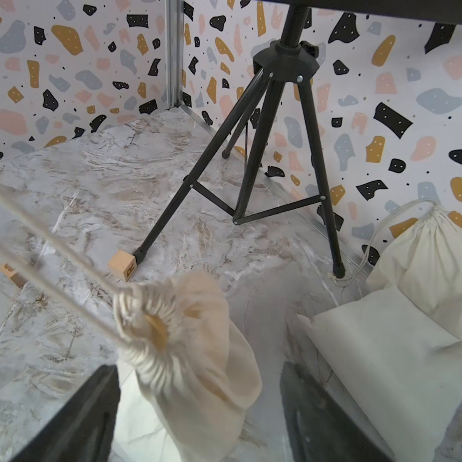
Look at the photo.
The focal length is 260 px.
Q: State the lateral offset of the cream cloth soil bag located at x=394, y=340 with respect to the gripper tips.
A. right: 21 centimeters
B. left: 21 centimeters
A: A
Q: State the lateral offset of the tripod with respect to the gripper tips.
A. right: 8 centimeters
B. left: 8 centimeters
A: A
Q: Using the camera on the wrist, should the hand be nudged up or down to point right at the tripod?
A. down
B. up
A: B
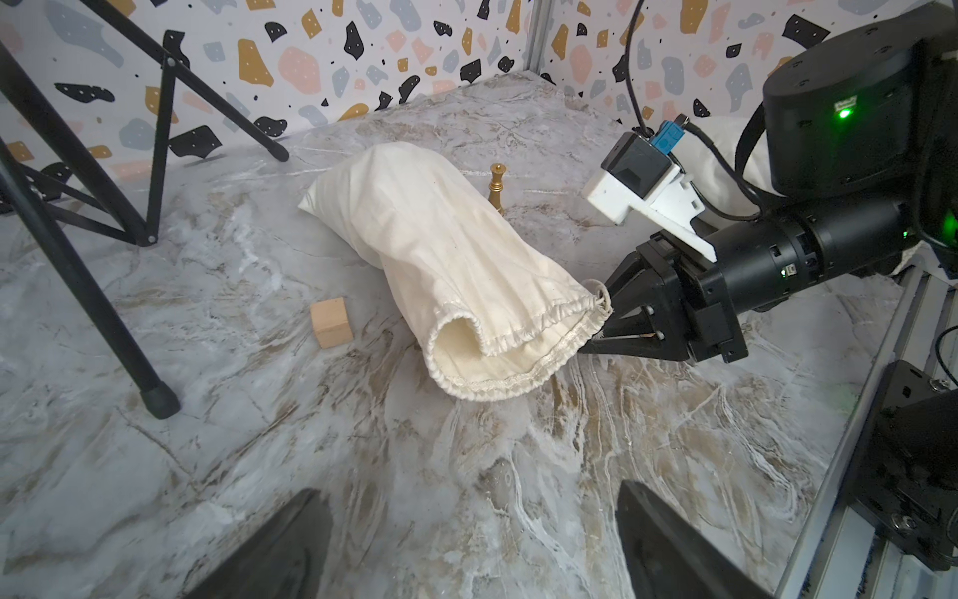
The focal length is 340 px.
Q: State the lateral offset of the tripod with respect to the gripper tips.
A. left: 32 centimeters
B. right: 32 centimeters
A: A
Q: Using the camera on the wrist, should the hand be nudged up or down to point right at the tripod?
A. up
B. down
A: A
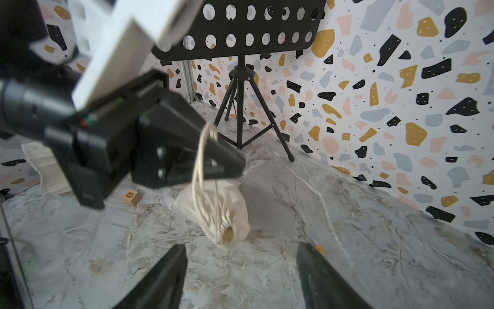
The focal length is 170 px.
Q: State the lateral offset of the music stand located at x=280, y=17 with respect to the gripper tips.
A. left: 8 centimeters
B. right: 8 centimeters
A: B
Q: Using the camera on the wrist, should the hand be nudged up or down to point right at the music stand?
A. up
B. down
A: A
